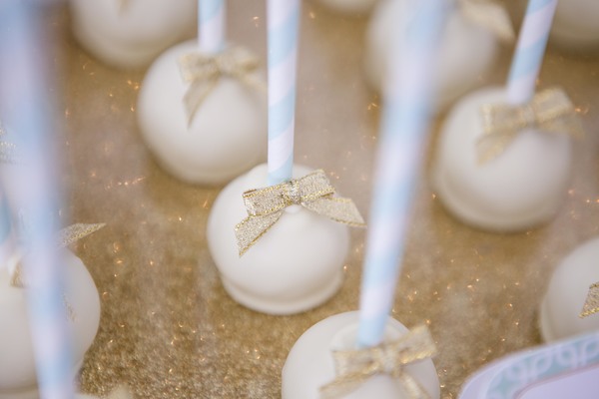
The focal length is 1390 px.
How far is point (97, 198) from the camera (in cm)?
38.4
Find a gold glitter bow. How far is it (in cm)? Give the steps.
Location: (290, 196)
Endpoints: (235, 226), (350, 199)
Size in the image = sqrt((350 - 235)^2 + (226 - 199)^2) = 118 px
Actual size ≈ 3.0 cm
Depth = focal length * actual size / size in the image = 1390 * 3.0 / 118 = 35.3 cm
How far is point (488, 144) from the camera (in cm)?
37.7
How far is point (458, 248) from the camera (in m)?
0.382
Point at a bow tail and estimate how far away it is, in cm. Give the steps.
Location: (336, 209)
Endpoints: (302, 202), (363, 219)
Size in the image = sqrt((363 - 302)^2 + (219 - 202)^2) = 63 px
Actual size ≈ 1.6 cm
Depth = focal length * actual size / size in the image = 1390 * 1.6 / 63 = 35.3 cm
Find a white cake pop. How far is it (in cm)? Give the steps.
Location: (277, 252)
Endpoints: (211, 210), (336, 290)
Size in the image = sqrt((336 - 211)^2 + (290 - 210)^2) = 148 px
Actual size ≈ 3.8 cm
Depth = focal length * actual size / size in the image = 1390 * 3.8 / 148 = 35.7 cm
